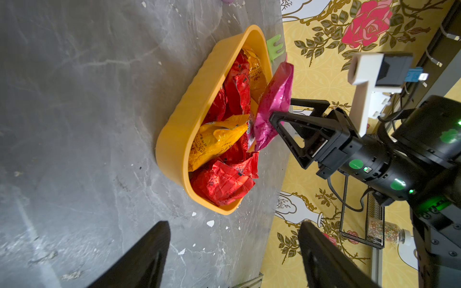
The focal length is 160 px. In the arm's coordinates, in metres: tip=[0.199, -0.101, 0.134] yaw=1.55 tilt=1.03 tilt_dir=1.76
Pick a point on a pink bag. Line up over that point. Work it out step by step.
Pink bag: pixel (276, 99)
Spot straight below the gripper: (119, 173)
Offset right in the picture ≈ 0.153 m
Offset up in the picture ≈ 0.062 m
Picture right, in the arm's axes = (cos(yaw), sin(yaw)) = (cos(1.55), sin(1.55)) = (0.021, 1.000)
Picture up, in the arm's axes = (-sin(yaw), cos(yaw)) = (-1.000, 0.021)
Move = offset right × picture right + offset up × picture up = 0.153 × (0.021, 1.000) + 0.062 × (-1.000, 0.021) = (-0.059, 0.154) m
New position = tip + move = (0.199, -0.101) + (-0.059, 0.154) = (0.140, 0.053) m
Length of the move = √((-0.059)² + 0.154²) = 0.165 m
Lined up before moving (within 0.02 m)? 0.165 ≥ 0.02, so no
